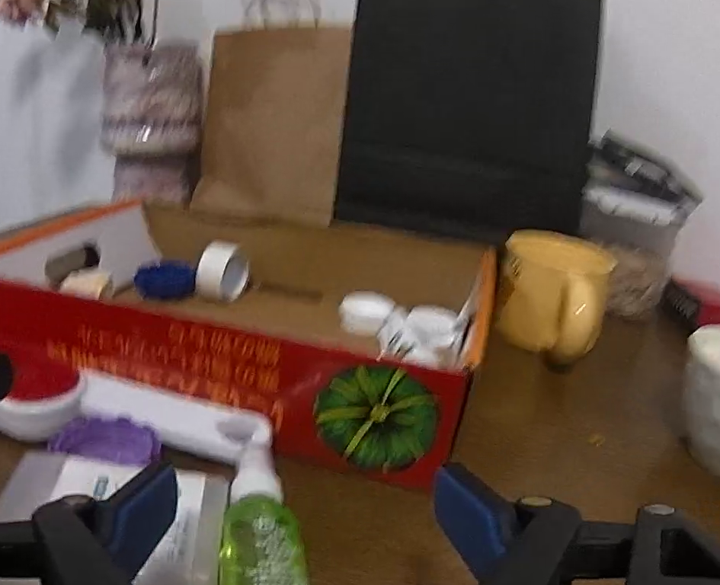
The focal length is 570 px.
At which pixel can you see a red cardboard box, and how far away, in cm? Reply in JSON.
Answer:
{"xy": [185, 353], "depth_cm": 27.5}

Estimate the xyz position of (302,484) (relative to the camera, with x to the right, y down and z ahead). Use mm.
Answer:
(-27, 93, 265)

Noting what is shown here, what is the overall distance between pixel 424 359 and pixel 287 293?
0.619 ft

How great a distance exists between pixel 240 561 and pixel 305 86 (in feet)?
1.83

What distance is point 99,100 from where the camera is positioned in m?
0.80

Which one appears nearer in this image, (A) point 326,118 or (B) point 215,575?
(B) point 215,575

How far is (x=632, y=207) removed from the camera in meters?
0.51

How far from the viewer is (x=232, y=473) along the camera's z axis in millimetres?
264

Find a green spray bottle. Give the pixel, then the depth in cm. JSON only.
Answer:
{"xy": [265, 559], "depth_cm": 17.7}

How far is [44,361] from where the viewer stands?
289 mm

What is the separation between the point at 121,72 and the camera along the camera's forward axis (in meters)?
0.62

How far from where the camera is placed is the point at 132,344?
282 millimetres

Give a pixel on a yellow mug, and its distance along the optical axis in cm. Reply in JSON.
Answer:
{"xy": [558, 292], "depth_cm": 42.3}

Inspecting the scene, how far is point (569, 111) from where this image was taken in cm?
49.9

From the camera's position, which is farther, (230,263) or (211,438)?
(230,263)

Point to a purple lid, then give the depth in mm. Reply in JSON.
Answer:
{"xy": [109, 441], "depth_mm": 239}

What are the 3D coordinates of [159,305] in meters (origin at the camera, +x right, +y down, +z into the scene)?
(-0.166, 0.009, 0.452)

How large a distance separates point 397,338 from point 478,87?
0.29 metres

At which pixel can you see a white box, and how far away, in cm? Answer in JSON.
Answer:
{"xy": [196, 538], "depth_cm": 17.0}

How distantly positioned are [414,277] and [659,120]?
1.210 ft

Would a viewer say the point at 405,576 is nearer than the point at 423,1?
Yes

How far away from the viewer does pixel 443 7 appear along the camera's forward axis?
514mm
